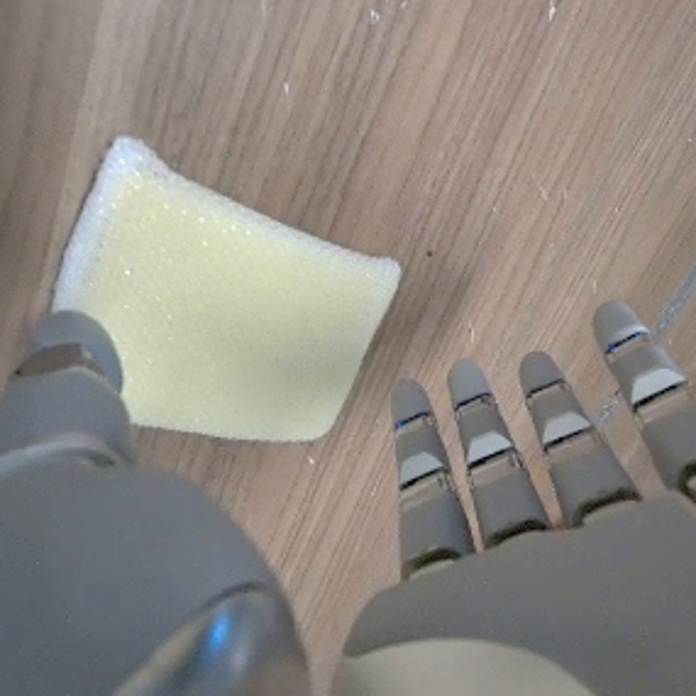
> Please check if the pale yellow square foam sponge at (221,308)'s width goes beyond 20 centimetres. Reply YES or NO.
NO
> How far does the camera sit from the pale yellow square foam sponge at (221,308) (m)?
0.179 metres
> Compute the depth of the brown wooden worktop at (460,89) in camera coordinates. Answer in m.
0.194 metres
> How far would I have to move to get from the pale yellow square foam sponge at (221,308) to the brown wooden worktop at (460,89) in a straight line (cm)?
11.1 centimetres
